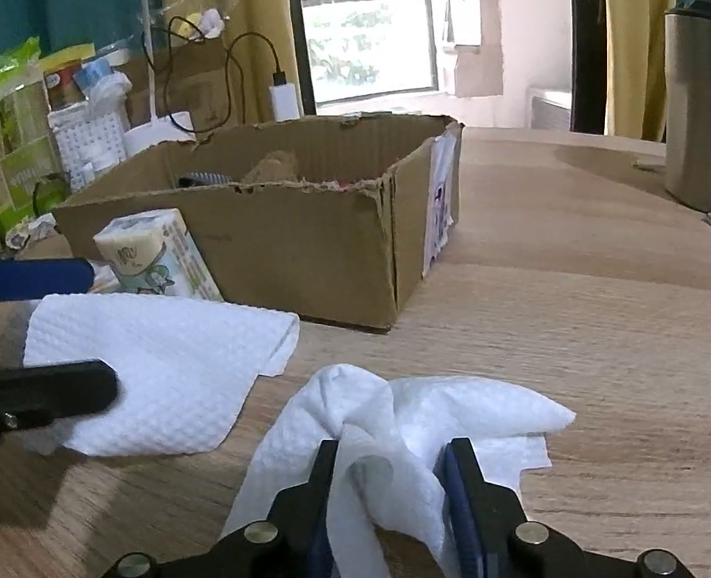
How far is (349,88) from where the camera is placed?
2256 millimetres

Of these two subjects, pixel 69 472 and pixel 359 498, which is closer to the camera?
pixel 359 498

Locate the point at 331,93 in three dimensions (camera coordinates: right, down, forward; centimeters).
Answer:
(-15.1, -111.1, 226.4)

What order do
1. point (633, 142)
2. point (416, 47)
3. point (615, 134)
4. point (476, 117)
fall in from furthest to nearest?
point (476, 117), point (416, 47), point (615, 134), point (633, 142)

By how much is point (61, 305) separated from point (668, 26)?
1.332 feet

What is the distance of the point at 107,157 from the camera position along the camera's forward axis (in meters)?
0.434

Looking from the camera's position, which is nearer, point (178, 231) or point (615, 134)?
point (178, 231)

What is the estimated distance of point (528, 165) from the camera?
0.349m

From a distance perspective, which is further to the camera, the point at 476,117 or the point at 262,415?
the point at 476,117

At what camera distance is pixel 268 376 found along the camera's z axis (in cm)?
17.1

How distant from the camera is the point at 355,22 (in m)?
2.049

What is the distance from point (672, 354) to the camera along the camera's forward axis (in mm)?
143

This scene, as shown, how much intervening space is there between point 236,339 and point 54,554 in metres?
0.116

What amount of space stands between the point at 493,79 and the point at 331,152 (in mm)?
2301

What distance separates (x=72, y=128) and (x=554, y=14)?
1681mm

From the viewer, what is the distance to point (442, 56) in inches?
83.77

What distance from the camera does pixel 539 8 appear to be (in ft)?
4.444

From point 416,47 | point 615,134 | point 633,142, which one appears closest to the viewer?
point 633,142

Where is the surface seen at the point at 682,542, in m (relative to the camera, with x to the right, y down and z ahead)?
(0.093, 0.070, 0.080)

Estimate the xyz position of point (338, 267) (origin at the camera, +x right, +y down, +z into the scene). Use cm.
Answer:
(-0.7, -0.9, 16.8)

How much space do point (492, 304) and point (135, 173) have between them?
0.298 meters

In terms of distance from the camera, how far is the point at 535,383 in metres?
0.145

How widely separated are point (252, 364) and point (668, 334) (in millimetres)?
180
